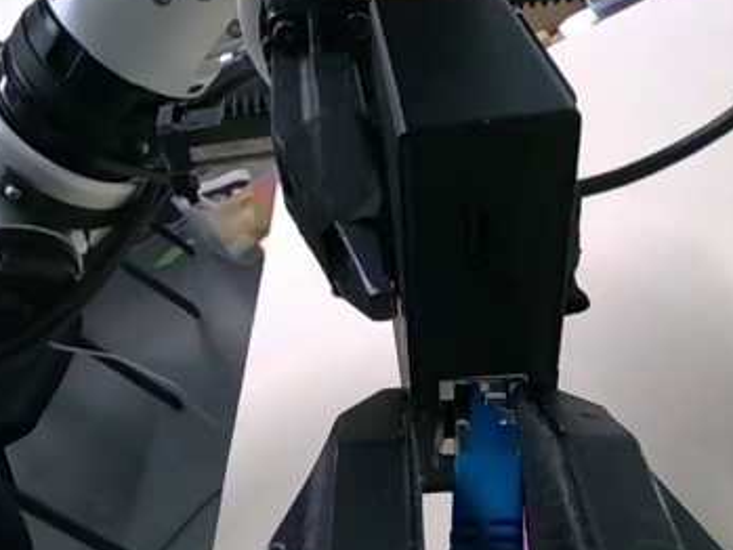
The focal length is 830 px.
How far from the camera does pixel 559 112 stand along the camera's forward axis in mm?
85

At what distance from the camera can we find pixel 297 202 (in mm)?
115

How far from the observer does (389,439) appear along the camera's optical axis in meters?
0.082

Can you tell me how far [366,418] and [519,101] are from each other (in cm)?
3.7

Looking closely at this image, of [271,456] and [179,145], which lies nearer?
[179,145]

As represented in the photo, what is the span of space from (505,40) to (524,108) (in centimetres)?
1.7

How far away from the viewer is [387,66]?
0.322ft

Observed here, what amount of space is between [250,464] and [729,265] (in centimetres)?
22.8

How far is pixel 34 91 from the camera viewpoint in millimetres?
241

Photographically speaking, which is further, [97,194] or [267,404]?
[267,404]

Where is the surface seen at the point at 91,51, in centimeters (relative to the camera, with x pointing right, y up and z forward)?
(-7.4, 6.0, 22.7)

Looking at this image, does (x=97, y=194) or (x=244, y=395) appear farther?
(x=244, y=395)

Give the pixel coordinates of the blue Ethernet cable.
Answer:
(484, 527)

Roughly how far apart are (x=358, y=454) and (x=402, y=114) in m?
0.035

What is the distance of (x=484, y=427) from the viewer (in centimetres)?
9.4

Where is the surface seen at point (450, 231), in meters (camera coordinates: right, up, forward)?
(0.009, 0.005, 0.091)

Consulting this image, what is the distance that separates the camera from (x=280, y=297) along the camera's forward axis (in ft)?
1.669

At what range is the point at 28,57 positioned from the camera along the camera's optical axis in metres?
0.239
